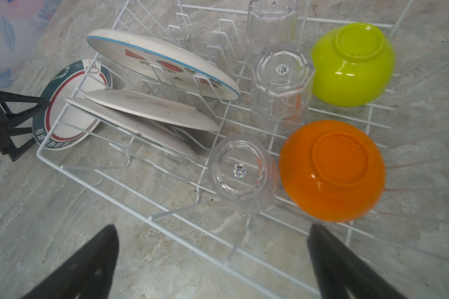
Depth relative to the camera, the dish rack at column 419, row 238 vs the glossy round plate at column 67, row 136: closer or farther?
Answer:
closer
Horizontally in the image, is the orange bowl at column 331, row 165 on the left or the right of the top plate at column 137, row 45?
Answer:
right
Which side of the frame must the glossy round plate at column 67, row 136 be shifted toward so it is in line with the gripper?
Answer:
right
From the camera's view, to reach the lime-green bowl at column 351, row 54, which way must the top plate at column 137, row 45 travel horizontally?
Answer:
right
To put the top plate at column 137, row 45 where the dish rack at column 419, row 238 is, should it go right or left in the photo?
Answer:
right
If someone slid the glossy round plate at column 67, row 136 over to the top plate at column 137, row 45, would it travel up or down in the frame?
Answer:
up
